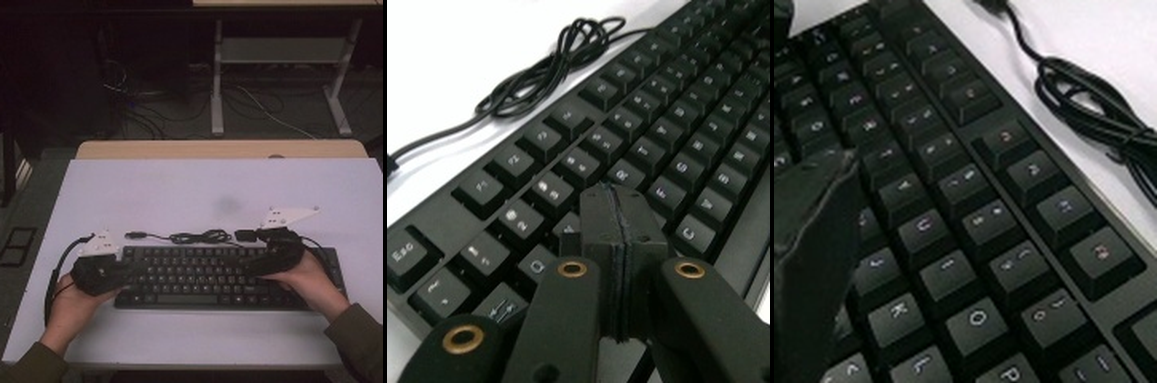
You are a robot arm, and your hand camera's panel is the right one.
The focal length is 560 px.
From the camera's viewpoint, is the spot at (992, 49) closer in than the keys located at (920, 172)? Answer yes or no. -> No.
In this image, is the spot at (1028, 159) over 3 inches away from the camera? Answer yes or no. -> Yes.
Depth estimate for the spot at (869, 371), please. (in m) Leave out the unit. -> 0.156
